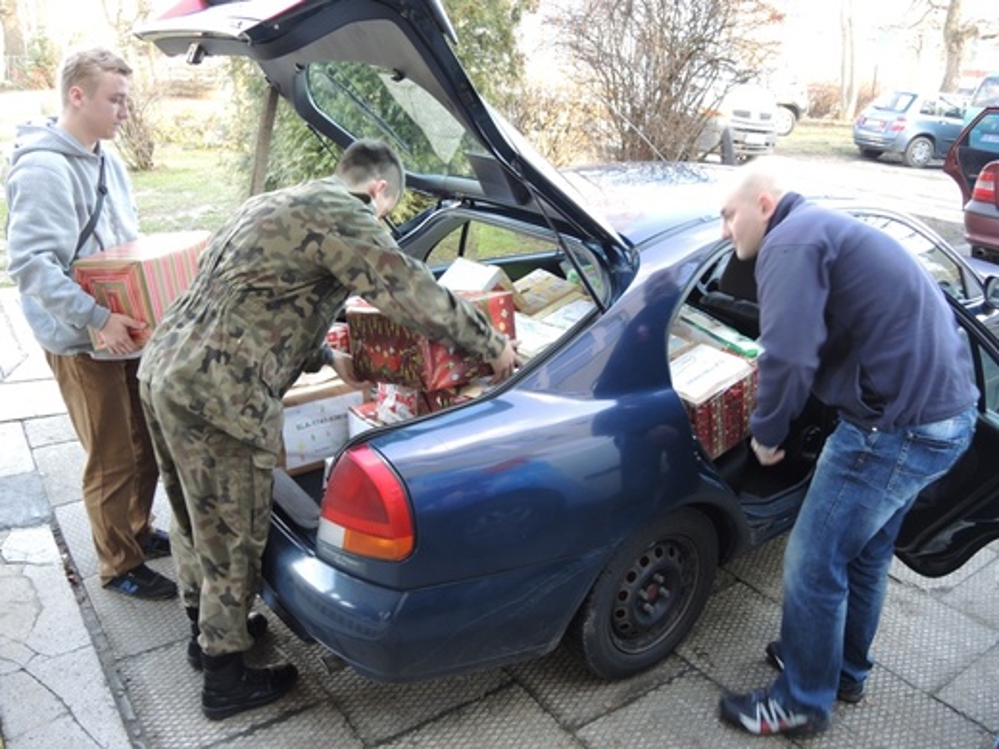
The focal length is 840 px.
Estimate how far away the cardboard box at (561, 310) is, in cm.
299.6
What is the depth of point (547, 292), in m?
3.179
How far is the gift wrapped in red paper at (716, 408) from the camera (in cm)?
279.7
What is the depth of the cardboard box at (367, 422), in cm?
300.8
